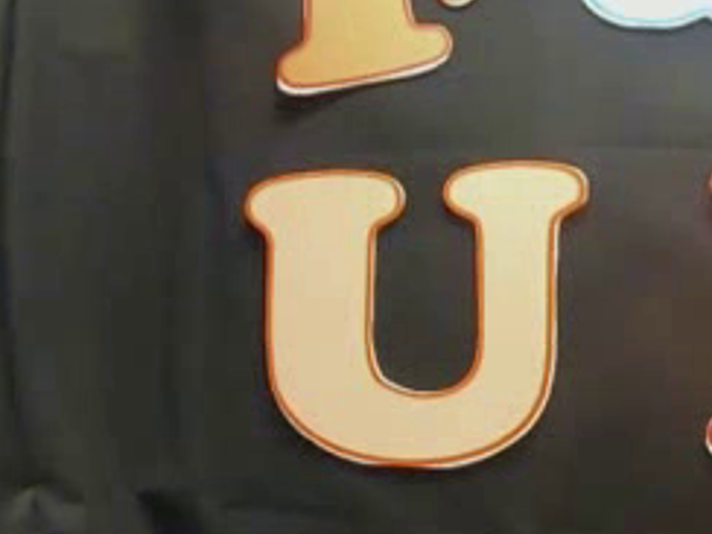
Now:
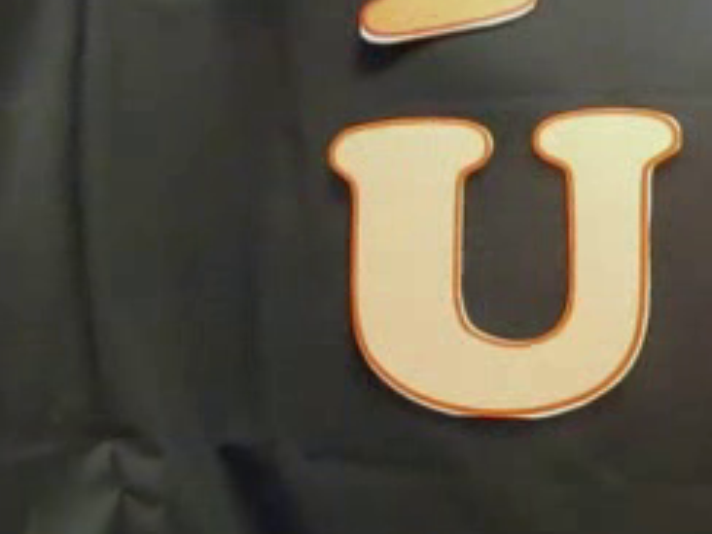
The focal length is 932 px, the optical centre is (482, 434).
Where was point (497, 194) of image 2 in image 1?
[408, 246]
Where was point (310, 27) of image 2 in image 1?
[232, 77]
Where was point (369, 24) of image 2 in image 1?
[287, 76]
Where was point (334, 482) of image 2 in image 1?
[249, 527]
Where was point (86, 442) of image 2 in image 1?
[9, 489]
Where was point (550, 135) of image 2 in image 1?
[460, 188]
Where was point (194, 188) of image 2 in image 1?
[114, 236]
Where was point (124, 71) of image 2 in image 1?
[48, 118]
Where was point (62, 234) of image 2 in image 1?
out of view
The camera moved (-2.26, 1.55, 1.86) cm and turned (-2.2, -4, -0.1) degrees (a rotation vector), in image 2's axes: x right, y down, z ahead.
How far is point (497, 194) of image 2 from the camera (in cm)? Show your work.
In image 1: (408, 246)
Lens distortion: too large to triangulate
Depth by eye ≈ 80.1 cm
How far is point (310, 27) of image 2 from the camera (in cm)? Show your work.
In image 1: (232, 77)
Lens distortion: too large to triangulate
Depth by eye ≈ 82.5 cm
